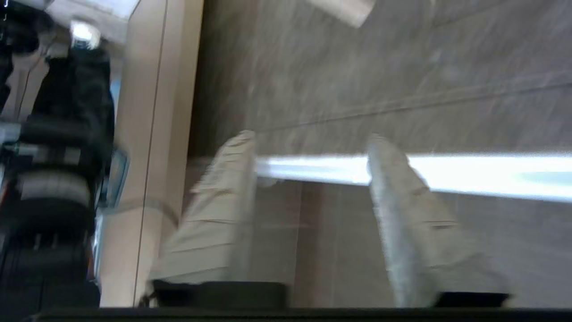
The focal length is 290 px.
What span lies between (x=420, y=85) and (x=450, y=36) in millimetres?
53

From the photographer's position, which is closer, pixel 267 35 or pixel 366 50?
pixel 366 50

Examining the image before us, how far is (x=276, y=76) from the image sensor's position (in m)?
0.54

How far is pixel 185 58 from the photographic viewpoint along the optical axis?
0.52 m

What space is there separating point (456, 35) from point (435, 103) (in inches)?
2.71

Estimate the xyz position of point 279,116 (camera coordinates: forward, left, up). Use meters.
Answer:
(0.517, 0.014, 0.080)

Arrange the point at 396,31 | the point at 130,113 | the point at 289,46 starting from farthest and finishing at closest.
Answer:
1. the point at 130,113
2. the point at 289,46
3. the point at 396,31

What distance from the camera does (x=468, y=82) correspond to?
0.27m

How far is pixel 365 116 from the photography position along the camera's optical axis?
0.37 meters

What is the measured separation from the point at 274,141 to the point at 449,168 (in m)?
0.30

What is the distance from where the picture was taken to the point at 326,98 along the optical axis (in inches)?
16.68

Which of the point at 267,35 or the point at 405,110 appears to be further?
the point at 267,35

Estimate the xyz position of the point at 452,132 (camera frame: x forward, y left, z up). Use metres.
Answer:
(0.280, -0.161, 0.028)

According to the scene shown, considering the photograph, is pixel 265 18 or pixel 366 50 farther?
pixel 265 18

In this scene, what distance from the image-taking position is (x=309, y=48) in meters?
0.47

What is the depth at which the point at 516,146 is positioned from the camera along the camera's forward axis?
0.24 meters

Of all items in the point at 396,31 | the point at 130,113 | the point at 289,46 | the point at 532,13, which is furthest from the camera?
the point at 130,113

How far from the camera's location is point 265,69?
0.57 metres

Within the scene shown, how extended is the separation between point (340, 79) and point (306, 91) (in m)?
0.07

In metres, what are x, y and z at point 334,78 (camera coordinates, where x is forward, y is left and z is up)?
(0.416, -0.068, 0.118)

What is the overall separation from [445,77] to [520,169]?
110 millimetres

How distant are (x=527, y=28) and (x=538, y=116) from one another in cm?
7.7

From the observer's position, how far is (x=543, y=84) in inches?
8.97
